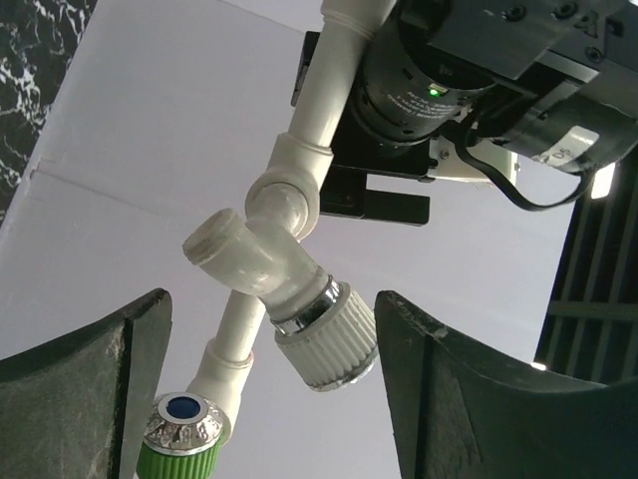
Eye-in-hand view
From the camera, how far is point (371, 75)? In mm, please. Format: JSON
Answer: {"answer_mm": 211}
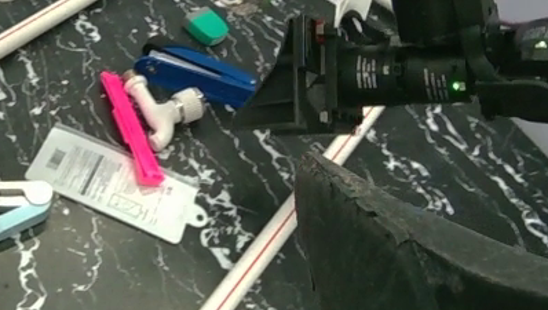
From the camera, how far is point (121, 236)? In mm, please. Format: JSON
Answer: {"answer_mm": 591}
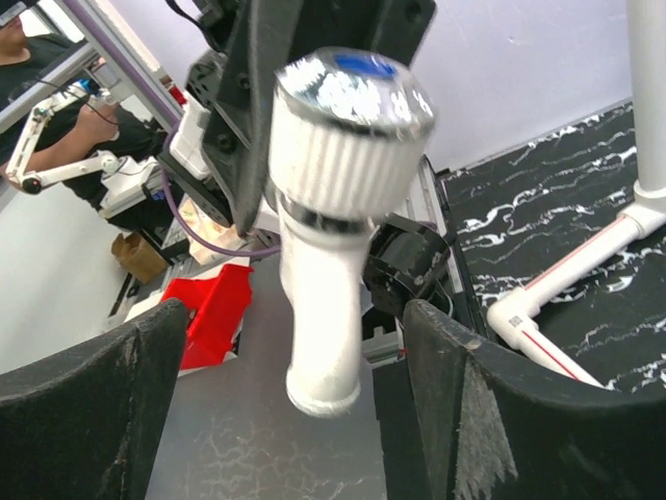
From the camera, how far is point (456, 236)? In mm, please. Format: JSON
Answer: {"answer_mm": 609}
